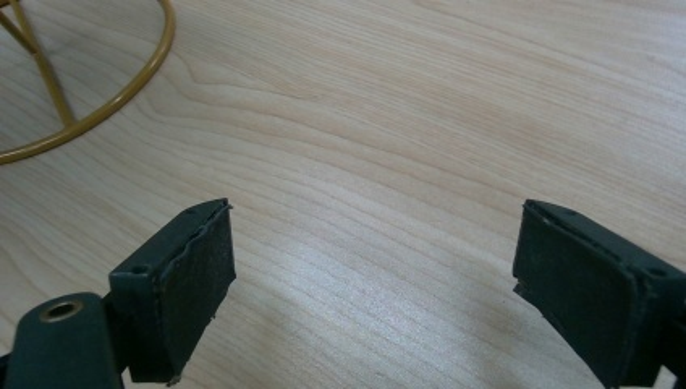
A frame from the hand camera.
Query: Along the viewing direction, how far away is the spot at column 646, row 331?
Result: approximately 0.061 m
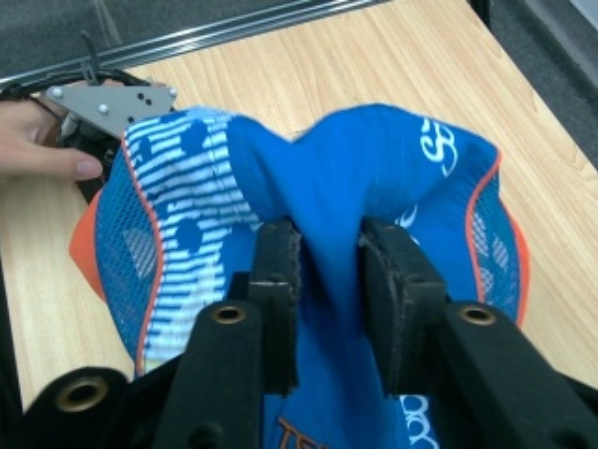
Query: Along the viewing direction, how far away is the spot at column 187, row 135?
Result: approximately 0.143 m
